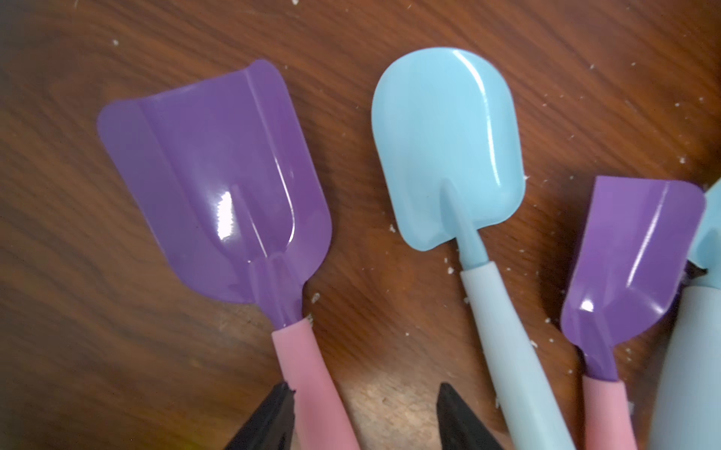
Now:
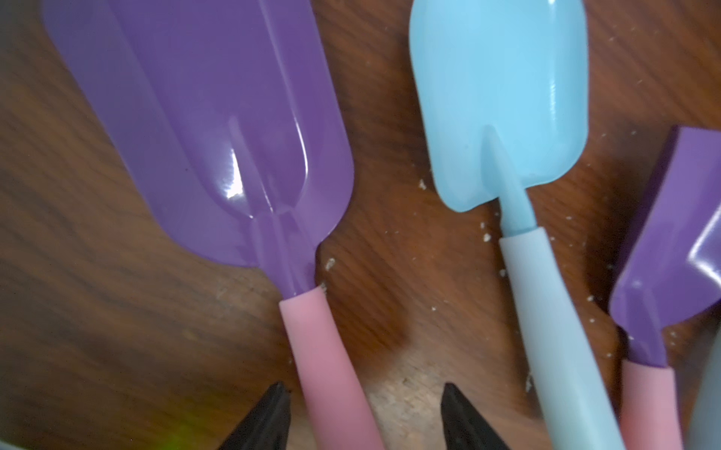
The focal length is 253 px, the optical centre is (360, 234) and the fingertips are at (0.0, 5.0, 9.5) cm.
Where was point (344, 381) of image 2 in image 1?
[328, 400]
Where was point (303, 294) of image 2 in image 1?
[292, 324]
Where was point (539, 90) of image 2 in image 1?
[483, 149]
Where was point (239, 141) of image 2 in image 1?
[239, 201]
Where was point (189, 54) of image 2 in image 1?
[200, 137]
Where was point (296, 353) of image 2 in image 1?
[286, 376]
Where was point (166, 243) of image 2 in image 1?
[178, 285]
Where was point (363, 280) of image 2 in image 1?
[344, 311]
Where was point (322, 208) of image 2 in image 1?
[307, 252]
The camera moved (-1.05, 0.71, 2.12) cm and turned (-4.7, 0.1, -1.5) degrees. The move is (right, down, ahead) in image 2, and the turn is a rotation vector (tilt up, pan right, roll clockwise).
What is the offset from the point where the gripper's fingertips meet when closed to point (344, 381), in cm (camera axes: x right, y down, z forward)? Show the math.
In image 1: (328, 400)
Lens distortion: small
Corrected for the turn = (328, 400) rotated by (4.7, -0.1, 1.5) degrees = (325, 371)
Disparity in x = 325 − 344 = -19 px
Pixels from centre = 325 − 360 = -35 px
Depth = (focal length × move right − pixels from centre × move ahead) / disparity = (253 × (-1.05) − (-35) × 2.12) / (-19) = (-265.65 − (-74.2)) / (-19) = -191.45 / (-19) = 10.1 cm
Right of the camera ≈ -0.6 cm
Down from the camera ≈ 5.5 cm
From the fingertips = (right, down, depth) − fingertips = (-0.6, 5.5, 10.1) − (0.0, 5.0, 9.5) = (-0.6, 0.5, 0.6) cm
Between the fingers? yes
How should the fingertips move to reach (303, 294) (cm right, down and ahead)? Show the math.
In image 1: (292, 324)
Lens distortion: small
Corrected for the turn = (292, 324) rotated by (4.7, -0.1, 1.5) degrees = (291, 300)
Disparity in x = 291 − 303 = -12 px
Pixels from centre = 291 − 360 = -69 px
Depth = (focal length × move right − pixels from centre × move ahead) / disparity = (253 × (-1.05) − (-69) × 2.12) / (-12) = (-265.65 − (-146.28)) / (-12) = -119.37 / (-12) = 9.9 cm
Right of the camera ≈ -2.2 cm
Down from the camera ≈ 2.2 cm
From the fingertips = (right, down, depth) − fingertips = (-2.2, 2.2, 9.9) − (0.0, 5.0, 9.5) = (-2.2, -2.8, 0.4) cm
Between the fingers? no
